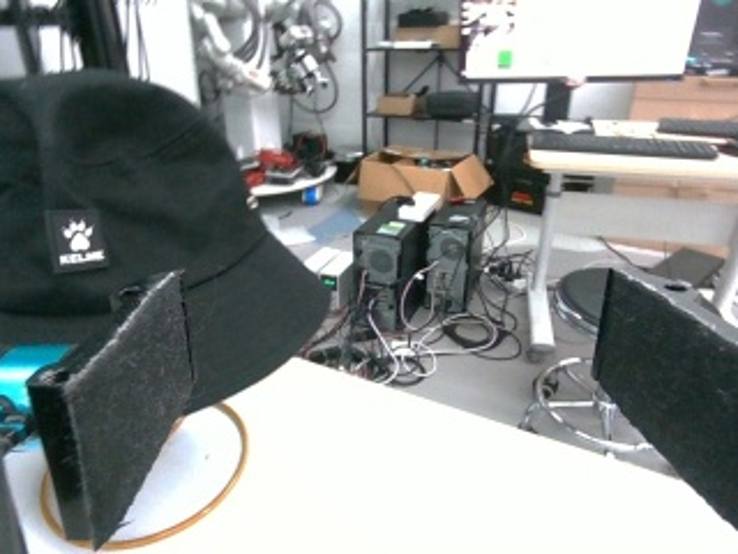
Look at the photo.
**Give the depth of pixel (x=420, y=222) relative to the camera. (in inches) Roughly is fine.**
67 inches

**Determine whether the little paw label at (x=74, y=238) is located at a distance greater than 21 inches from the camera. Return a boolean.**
False

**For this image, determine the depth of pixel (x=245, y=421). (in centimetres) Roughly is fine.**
44 centimetres

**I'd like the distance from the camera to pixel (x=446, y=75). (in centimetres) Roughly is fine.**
320 centimetres

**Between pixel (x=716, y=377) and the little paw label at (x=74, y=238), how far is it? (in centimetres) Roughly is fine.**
27 centimetres

